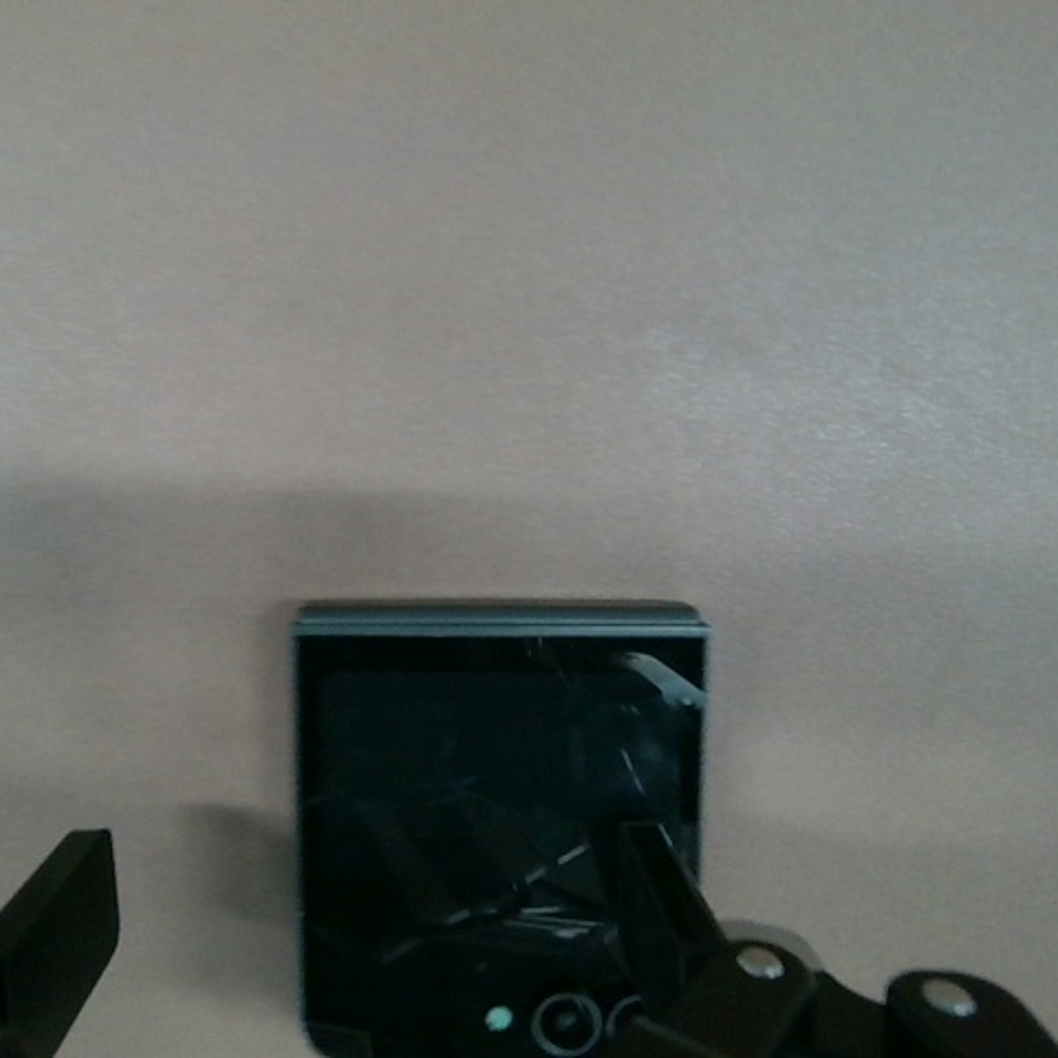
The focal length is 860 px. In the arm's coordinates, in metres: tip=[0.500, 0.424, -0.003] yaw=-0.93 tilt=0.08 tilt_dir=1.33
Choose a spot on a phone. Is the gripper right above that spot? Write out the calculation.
Phone: pixel (497, 827)
Spot straight below the gripper: (368, 842)
Error right in the picture ≈ 0.024 m
Error up in the picture ≈ 0.010 m
Picture right, in the arm's axes = (cos(yaw), sin(yaw)) = (cos(-0.93), sin(-0.93)) = (0.598, -0.802)
Picture up, in the arm's axes = (-sin(yaw), cos(yaw)) = (0.802, 0.598)
Move = error right × picture right + error up × picture up = 0.024 × (0.598, -0.802) + 0.010 × (0.802, 0.598) = (0.022, -0.013) m
Goal = tip + move = (0.500, 0.424) + (0.022, -0.013) = (0.522, 0.411) m
Length of the move = √(0.022² + (-0.013)²) = 0.026 m
Lined up (within 0.02 m)? 0.026 ≥ 0.02, so no
